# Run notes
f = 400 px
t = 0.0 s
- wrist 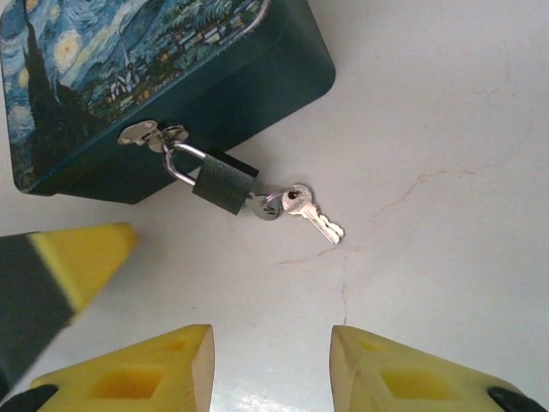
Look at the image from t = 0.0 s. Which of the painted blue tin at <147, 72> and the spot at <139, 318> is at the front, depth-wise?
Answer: Should be the painted blue tin at <147, 72>.
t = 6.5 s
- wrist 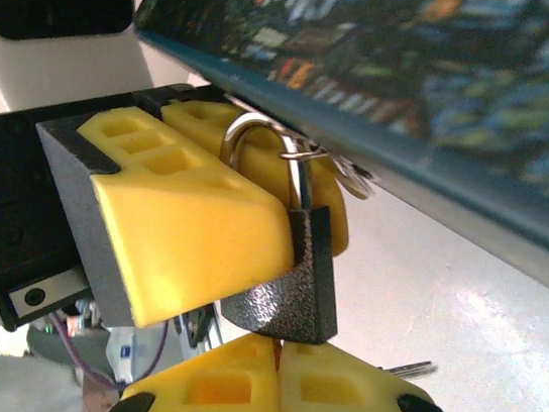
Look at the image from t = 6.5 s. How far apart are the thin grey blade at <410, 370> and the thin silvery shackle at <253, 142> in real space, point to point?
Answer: I get 13.8 centimetres.
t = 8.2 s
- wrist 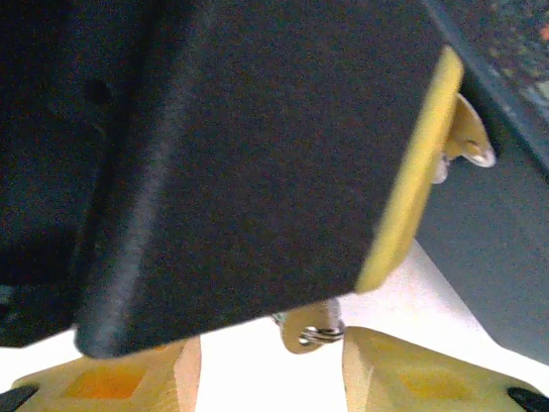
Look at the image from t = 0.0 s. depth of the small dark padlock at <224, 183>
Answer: I'd estimate 20.4 centimetres.
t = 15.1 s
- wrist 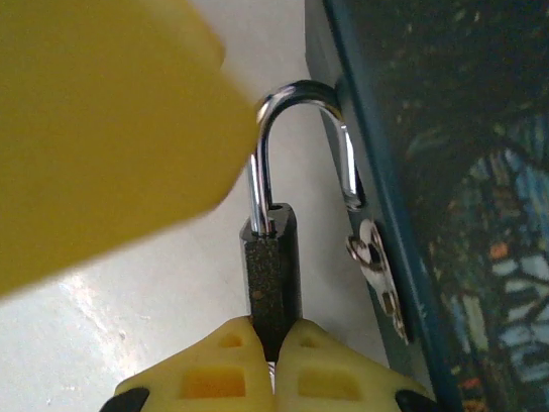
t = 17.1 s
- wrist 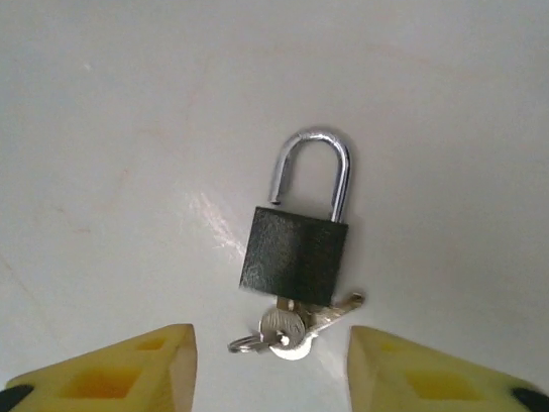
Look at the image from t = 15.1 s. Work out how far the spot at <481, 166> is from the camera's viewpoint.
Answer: Close to 6.3 centimetres.
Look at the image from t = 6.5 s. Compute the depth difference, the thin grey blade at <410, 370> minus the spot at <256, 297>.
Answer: The gap is 9.5 centimetres.
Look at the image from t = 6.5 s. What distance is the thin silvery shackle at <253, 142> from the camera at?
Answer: Roughly 9.4 centimetres.
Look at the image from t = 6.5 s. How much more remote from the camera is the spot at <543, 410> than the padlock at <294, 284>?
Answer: Something like 5.1 centimetres.
